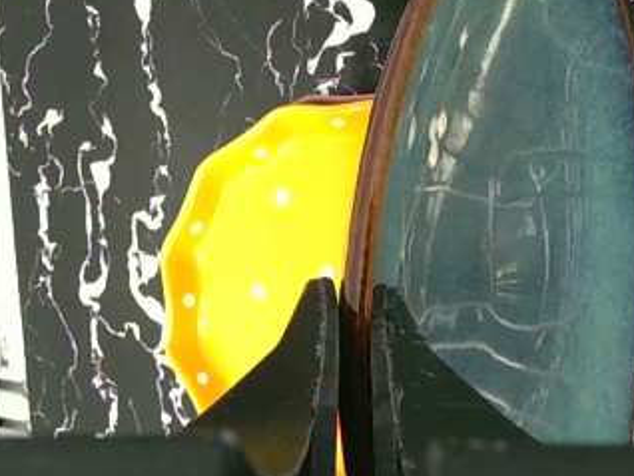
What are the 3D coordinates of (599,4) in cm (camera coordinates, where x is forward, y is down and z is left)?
(23.0, -7.2, -8.7)

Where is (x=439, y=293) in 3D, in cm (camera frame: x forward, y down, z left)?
(19.1, 1.4, -3.0)

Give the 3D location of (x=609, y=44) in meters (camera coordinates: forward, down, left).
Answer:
(0.239, -0.062, -0.093)

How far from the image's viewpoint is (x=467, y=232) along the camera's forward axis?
0.20m

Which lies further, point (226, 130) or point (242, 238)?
point (226, 130)

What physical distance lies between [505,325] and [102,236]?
0.33 meters

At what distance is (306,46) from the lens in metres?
0.41

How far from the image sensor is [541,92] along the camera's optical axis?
21.6 centimetres

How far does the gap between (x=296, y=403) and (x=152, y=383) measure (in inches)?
16.68

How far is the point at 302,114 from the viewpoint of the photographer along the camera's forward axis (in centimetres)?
36.7

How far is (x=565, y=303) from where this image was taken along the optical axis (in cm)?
23.4

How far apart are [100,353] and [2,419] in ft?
0.42

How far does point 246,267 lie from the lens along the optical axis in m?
0.40

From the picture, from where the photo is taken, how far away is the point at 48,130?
0.49 metres

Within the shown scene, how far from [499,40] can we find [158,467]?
17.9 cm

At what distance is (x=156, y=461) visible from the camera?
4.1 centimetres

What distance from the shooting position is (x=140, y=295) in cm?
48.7

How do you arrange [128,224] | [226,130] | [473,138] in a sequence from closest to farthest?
1. [473,138]
2. [226,130]
3. [128,224]

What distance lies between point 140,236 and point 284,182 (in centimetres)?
12.9

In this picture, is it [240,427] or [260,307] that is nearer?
[240,427]

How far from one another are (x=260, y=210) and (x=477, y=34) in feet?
0.72

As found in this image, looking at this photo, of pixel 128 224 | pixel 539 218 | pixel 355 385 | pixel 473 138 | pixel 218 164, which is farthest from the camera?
pixel 128 224

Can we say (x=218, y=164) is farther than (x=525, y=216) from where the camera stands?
Yes
